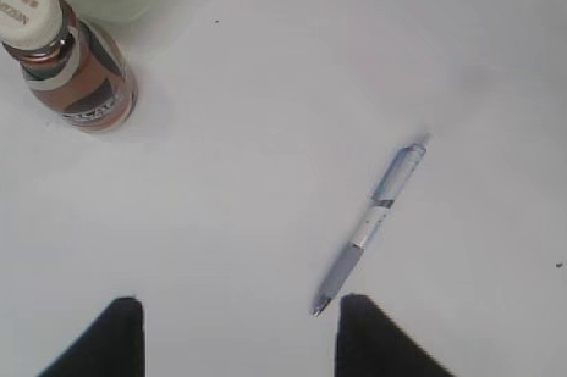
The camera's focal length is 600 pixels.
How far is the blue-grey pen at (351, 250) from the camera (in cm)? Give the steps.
Physical span ≈ 13.9 cm
Endpoints: (313, 314), (417, 143)
Apparent span = √((417 - 313)² + (314 - 143)²) = 200 px
Depth = focal length · physical span / apparent span = 600 · 13.9 / 200 = 41.7 cm
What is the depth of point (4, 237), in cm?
42.4
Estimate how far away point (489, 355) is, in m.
0.412
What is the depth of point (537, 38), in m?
0.434
